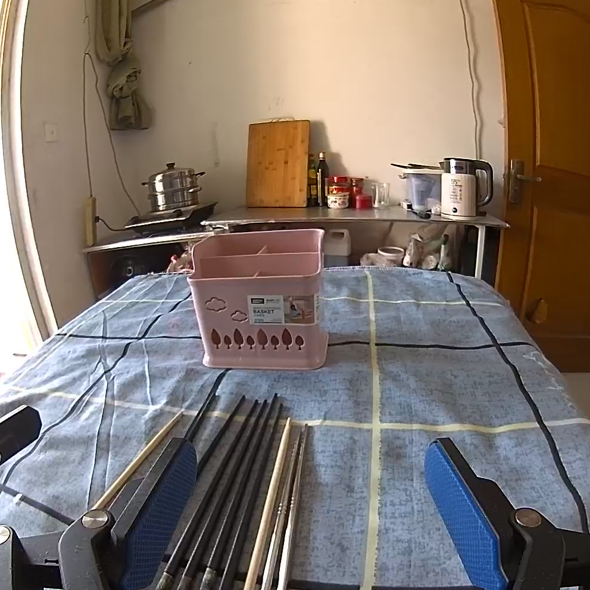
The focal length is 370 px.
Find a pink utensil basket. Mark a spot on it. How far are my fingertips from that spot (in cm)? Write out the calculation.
Where the fingertips would meet: at (310, 450), depth ~ 12.9 cm
Pink utensil basket: at (255, 283), depth ~ 37.3 cm
Forward = object depth - fingertip depth = 37.3 - 12.9 = 24.4 cm
Right of the fingertips ~ -5.5 cm
Down from the fingertips ~ -10.4 cm
Total distance = sqrt(forward**2 + right**2 + down**2) = sqrt(24.4**2 + (-5.5)**2 + (-10.4)**2) = 27.1 cm
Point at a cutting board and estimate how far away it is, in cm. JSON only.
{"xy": [278, 146], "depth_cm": 155.7}
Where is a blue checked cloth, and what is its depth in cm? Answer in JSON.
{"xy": [123, 367], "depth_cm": 42.9}
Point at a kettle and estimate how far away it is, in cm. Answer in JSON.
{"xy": [460, 173], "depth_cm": 115.5}
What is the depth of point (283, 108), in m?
1.51
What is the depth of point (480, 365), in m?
0.39
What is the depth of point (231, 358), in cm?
42.2
